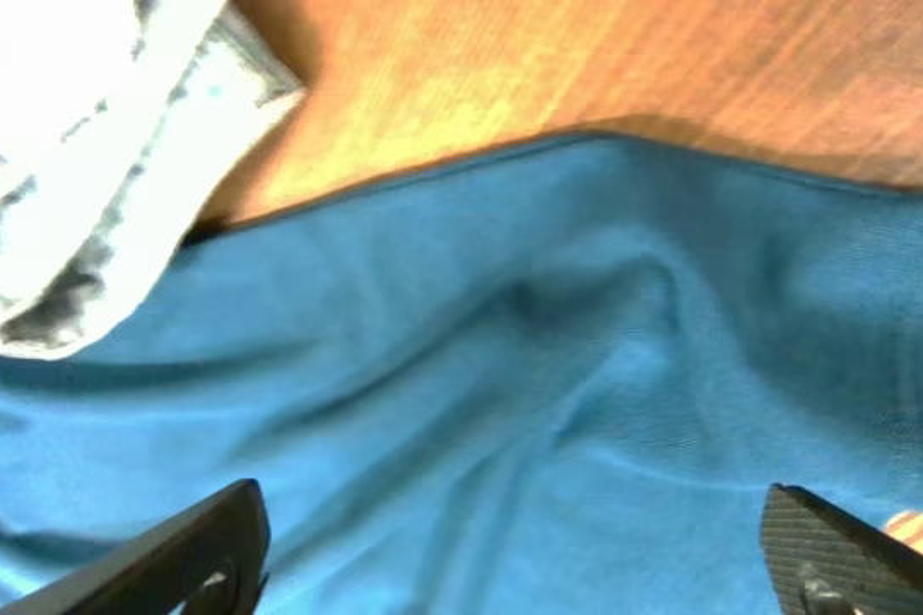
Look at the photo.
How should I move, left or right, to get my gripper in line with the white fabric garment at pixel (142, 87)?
Left
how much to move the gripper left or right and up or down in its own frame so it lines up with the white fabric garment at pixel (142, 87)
Left 12.2 centimeters, up 6.2 centimeters
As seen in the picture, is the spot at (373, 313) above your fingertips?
Yes
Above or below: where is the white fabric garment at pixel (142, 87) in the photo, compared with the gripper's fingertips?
Above
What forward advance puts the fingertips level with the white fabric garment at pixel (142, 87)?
Roughly 11.3 centimeters
